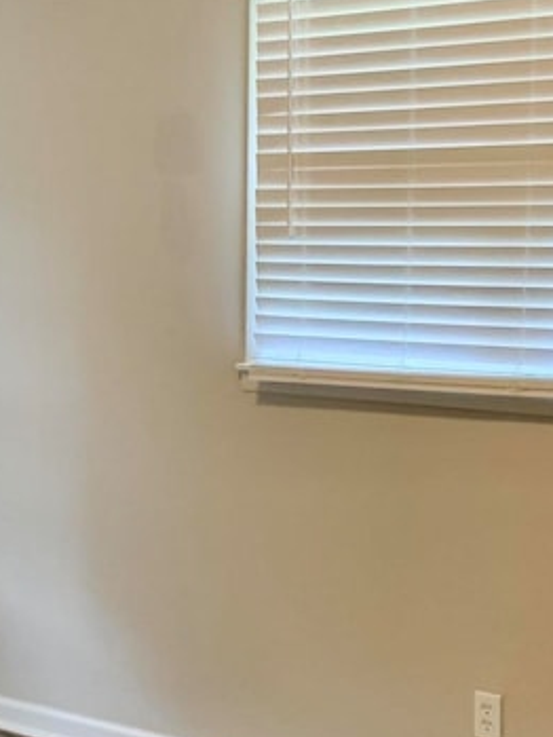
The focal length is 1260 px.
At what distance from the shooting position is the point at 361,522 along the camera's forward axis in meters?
3.19

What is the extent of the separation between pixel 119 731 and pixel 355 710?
81 cm

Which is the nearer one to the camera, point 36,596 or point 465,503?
point 465,503

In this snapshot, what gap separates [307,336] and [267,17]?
821 mm

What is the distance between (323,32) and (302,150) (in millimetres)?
293

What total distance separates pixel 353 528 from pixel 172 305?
81 cm

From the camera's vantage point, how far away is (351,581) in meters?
3.21

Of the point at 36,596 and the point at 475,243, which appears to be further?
the point at 36,596

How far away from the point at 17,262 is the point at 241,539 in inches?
43.5

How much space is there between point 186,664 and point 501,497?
109cm

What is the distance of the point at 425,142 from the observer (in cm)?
304

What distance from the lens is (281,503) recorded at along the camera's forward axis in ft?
10.9

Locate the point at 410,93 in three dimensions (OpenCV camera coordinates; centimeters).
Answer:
(32, -66, 305)

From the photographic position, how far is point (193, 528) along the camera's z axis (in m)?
3.48

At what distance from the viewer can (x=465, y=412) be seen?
302 cm

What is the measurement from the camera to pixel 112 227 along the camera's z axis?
11.7 ft

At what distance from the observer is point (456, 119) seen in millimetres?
2991

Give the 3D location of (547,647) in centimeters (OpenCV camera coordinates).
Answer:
(64, 66, 294)

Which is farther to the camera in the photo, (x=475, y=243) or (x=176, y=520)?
(x=176, y=520)

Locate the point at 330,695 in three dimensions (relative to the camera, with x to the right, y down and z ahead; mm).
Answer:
(141, 857, 3265)

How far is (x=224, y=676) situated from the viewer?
11.3ft
